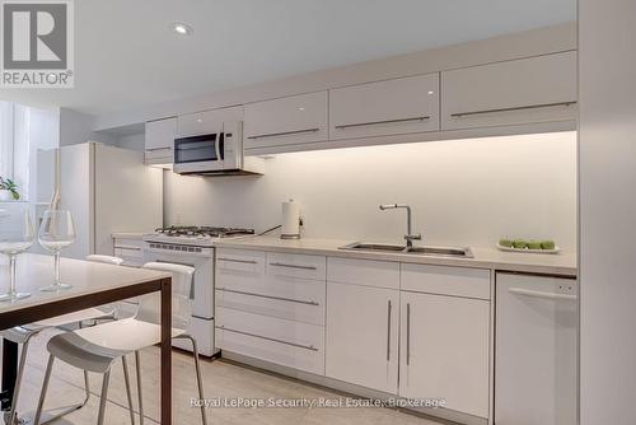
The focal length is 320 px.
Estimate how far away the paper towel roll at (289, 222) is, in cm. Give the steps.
Endpoints: (292, 200), (290, 239)
True span ~ 33.3 cm
Span in the image = sqrt((292 - 290)**2 + (239 - 200)**2) = 39 px
Distance = focal length * true span / span in the image = 320 * 33.3 / 39 = 273.2 cm
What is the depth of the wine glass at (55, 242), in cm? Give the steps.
Endpoints: (56, 209), (56, 291)
True span ~ 29.7 cm
Span in the image = 291 - 209 = 82 px
Distance = focal length * true span / span in the image = 320 * 29.7 / 82 = 115.9 cm
